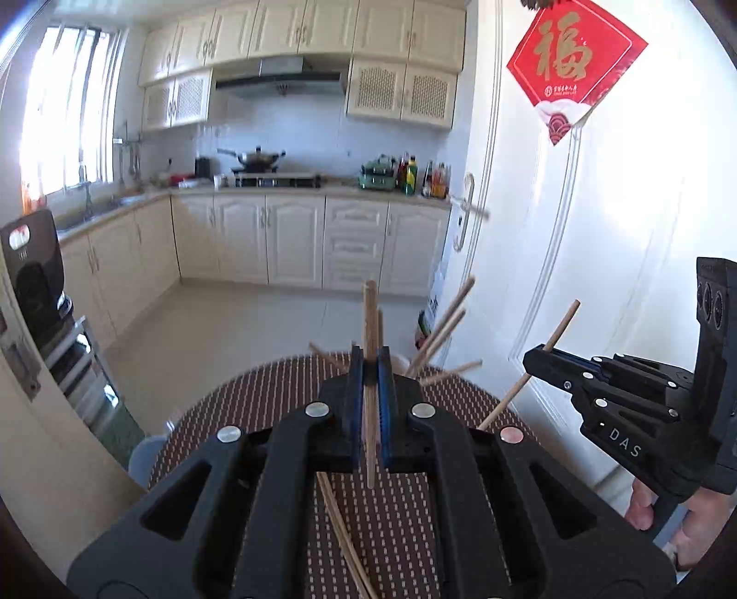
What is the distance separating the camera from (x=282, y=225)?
177.7 cm

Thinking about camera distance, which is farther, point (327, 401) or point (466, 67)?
point (466, 67)

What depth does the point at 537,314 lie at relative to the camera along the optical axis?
531 millimetres

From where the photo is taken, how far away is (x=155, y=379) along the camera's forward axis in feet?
3.499

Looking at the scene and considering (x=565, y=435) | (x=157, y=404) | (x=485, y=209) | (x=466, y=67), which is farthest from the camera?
(x=466, y=67)

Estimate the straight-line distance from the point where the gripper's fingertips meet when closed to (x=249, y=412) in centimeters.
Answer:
32.5

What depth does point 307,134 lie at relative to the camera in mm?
1928

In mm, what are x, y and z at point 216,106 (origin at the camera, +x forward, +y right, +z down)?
(1668, -1202, -1387)

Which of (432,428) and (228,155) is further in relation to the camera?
(228,155)

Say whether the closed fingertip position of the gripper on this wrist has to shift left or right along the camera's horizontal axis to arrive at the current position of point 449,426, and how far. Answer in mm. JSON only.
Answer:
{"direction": "right", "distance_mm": 23}

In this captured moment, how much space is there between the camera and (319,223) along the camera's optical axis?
177.5 cm

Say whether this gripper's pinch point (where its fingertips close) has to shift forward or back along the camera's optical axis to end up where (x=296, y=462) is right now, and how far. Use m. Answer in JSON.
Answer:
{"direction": "back", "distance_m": 0.072}

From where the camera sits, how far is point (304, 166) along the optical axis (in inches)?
80.42

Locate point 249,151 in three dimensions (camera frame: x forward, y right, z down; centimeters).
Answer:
(195.7, -96.4, -106.2)

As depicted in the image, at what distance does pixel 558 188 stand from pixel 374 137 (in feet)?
5.927

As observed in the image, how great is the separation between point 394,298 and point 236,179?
1436mm

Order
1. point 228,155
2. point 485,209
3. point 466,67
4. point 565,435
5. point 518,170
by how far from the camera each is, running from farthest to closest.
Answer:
point 228,155
point 466,67
point 485,209
point 518,170
point 565,435

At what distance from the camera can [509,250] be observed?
62.4cm

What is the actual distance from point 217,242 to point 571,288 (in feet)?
6.683

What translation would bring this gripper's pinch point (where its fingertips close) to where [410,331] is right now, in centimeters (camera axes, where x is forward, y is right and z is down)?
(157.0, 23.7, 25.0)

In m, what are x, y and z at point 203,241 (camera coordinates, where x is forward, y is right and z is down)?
(1.802, -1.214, -0.315)

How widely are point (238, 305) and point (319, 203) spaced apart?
85.7cm

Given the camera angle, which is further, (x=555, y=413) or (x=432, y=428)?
(x=555, y=413)

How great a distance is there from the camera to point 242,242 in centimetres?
182.1

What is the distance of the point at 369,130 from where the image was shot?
1.930 meters

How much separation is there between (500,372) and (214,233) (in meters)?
1.916

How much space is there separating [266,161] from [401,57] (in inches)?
46.70
